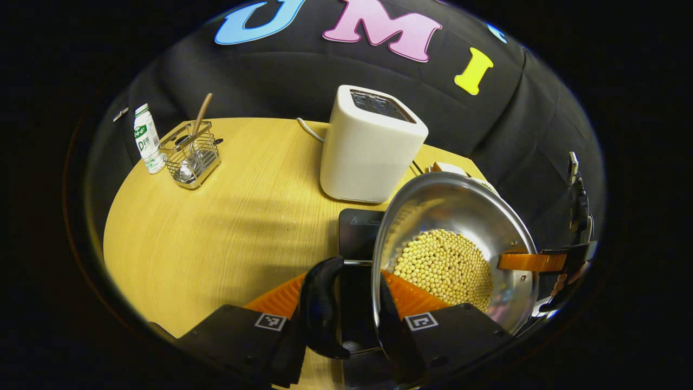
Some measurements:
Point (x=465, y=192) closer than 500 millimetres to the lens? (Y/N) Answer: Y.
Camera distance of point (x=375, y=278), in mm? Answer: 104 millimetres.
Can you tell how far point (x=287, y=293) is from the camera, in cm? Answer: 9.6 centimetres.
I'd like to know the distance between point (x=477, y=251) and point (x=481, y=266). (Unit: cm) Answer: 3.0 centimetres.
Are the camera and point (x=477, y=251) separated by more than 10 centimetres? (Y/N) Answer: Y.
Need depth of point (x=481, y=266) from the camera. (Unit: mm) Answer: 193 millimetres.
